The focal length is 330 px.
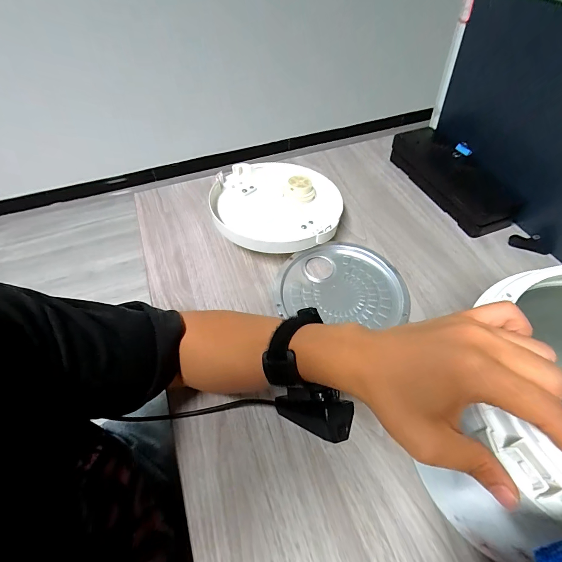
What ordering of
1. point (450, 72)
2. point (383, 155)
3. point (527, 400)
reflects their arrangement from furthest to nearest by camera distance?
point (383, 155)
point (450, 72)
point (527, 400)

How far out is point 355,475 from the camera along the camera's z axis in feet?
1.090

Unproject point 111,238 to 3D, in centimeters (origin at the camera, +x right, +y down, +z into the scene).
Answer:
(-81.8, -20.7, 158.3)

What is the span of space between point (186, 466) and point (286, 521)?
0.115 metres

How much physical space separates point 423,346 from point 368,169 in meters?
0.518

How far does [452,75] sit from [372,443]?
1.928ft

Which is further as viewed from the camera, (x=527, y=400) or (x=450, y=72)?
(x=450, y=72)

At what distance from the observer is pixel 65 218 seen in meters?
1.721

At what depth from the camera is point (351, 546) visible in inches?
11.78

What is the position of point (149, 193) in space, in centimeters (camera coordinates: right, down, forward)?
(-24.5, -16.2, 60.9)

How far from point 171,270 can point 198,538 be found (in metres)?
0.327

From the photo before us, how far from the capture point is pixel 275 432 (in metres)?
0.357

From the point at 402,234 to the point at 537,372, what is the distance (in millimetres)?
382

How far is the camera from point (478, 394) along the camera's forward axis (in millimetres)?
170

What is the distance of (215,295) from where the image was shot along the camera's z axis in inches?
18.50

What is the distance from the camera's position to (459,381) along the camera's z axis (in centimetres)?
17.3

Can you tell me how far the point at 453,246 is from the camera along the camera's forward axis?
52.4 centimetres

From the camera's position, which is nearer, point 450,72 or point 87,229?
point 450,72

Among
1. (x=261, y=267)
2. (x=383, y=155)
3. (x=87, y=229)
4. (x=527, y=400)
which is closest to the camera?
(x=527, y=400)

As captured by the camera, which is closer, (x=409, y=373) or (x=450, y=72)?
(x=409, y=373)

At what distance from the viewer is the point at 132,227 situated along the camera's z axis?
5.204 feet

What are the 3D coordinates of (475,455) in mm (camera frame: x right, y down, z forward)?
(109, 98, 184)

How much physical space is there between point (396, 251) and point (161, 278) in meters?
0.361
